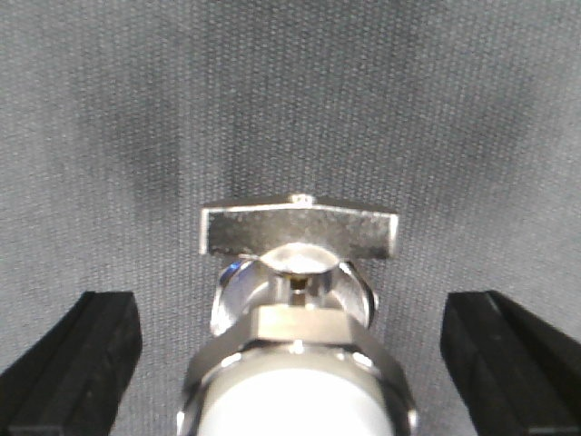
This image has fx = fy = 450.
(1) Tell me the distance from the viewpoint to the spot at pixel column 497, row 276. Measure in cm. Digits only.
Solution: 17.1
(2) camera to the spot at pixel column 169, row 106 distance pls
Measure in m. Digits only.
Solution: 0.149
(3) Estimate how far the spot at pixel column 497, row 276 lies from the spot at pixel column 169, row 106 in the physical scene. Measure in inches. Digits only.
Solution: 5.3
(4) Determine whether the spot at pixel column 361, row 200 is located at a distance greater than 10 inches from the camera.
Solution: no
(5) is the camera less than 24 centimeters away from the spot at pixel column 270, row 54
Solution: yes
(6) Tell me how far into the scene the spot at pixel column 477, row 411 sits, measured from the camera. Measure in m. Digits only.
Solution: 0.088
